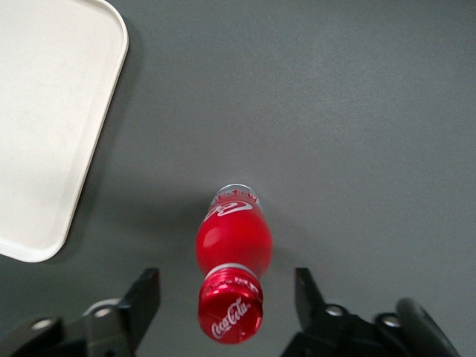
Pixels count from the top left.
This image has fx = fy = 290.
lateral and vertical gripper move to the bottle at (233, 239) - Right: 0.6cm, then up: 2.4cm.
